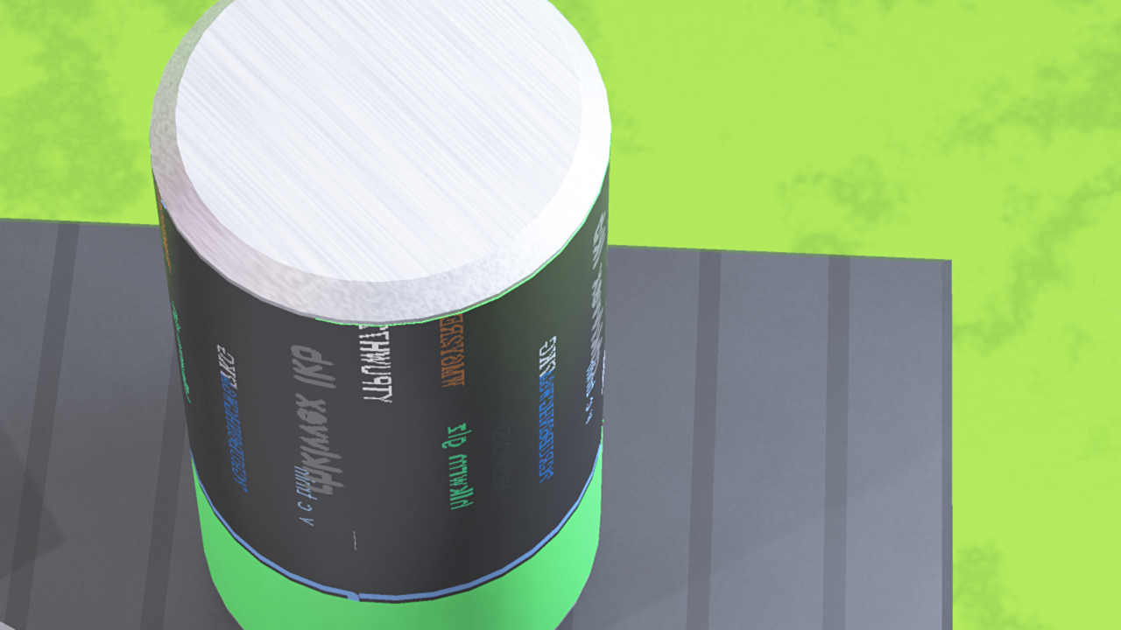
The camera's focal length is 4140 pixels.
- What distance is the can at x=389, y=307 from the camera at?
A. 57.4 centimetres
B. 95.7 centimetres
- A. 57.4 centimetres
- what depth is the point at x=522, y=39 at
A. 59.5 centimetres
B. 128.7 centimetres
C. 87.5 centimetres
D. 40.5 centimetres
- A. 59.5 centimetres
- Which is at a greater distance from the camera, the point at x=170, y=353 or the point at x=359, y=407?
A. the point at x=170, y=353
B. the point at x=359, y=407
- A. the point at x=170, y=353
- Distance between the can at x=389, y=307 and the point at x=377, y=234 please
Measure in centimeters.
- 1.1 centimetres
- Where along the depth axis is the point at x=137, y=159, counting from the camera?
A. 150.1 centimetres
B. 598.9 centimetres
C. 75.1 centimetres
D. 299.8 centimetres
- A. 150.1 centimetres
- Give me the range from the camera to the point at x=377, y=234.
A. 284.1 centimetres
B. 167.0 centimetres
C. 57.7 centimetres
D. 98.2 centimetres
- C. 57.7 centimetres
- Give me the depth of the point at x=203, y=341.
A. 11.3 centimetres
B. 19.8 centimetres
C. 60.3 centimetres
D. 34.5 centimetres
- C. 60.3 centimetres
